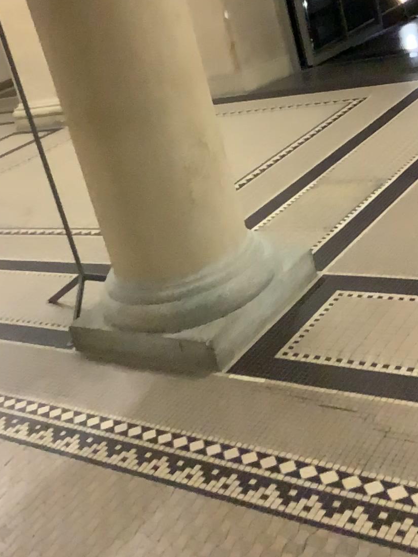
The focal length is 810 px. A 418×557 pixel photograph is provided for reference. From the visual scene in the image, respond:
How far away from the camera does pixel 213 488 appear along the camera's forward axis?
7.36ft

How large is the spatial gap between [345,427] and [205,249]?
2.84 ft

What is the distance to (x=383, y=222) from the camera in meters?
3.57

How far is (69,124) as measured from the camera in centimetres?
277

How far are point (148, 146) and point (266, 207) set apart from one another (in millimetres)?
1504

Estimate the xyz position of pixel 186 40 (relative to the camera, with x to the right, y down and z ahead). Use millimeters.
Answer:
(-76, -819, 2728)

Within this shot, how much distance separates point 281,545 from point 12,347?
1.77 m

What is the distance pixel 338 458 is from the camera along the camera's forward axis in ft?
7.29

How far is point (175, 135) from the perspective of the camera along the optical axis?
2.75 metres

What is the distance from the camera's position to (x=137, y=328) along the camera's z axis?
2968 mm

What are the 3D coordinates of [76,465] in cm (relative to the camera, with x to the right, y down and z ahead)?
(-40, 56, 251)

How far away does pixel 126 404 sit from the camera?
108 inches

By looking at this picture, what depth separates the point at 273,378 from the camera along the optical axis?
2674mm

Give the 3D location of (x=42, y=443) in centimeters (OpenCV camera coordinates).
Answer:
(-53, 52, 266)

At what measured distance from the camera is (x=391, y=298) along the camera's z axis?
115 inches
